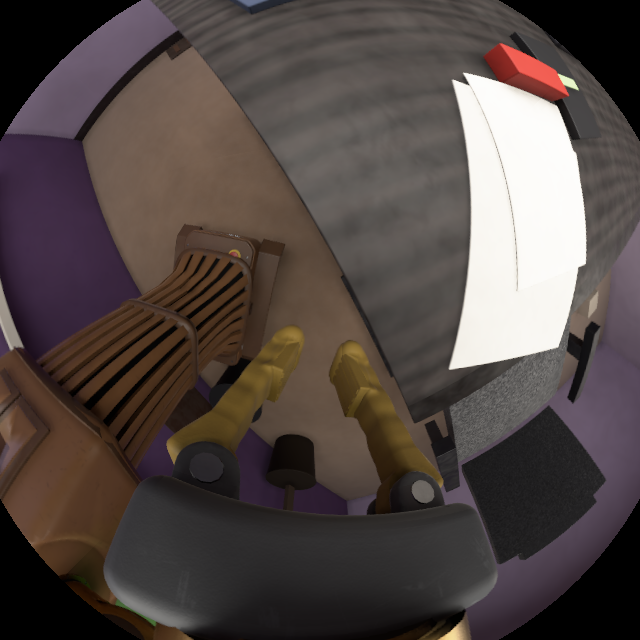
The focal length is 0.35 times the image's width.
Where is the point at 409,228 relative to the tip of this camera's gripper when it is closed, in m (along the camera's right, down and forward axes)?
(0.067, -0.088, 0.009)

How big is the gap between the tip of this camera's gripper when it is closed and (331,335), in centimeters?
92.0

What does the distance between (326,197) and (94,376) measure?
423 mm

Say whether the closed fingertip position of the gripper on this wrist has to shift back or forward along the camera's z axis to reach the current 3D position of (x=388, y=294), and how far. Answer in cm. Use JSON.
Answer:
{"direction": "forward", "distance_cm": 2.9}

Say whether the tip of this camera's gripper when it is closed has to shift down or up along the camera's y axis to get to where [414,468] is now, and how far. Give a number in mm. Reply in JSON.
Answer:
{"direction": "down", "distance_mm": 32}

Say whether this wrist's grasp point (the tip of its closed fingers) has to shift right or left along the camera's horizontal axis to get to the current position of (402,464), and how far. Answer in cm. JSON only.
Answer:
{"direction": "right", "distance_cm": 3.1}

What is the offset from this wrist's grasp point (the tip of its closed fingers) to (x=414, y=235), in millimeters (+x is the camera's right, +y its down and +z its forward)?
(71, -83, 11)

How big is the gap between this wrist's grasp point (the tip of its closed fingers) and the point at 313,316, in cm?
88.0

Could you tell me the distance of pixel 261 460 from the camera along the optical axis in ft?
4.059

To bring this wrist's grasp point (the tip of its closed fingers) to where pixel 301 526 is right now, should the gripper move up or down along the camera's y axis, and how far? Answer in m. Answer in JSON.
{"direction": "down", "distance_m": 0.018}

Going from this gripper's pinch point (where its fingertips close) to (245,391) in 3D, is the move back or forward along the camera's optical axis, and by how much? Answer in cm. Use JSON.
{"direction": "back", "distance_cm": 5.8}

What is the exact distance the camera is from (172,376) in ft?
1.224

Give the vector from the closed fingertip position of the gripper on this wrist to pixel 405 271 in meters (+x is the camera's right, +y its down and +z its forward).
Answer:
(0.066, -0.057, 0.022)

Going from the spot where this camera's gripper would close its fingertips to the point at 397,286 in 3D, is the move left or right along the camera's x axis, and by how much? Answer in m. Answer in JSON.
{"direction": "right", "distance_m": 0.061}

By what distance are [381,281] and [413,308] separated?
3.6 cm

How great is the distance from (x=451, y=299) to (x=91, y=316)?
1215 mm

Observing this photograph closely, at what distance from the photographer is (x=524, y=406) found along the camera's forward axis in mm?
553

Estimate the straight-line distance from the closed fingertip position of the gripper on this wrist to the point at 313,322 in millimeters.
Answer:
891

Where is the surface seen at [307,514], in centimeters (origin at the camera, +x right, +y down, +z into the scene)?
(-0.3, 4.1, 3.3)

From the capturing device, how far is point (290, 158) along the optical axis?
0.407 feet
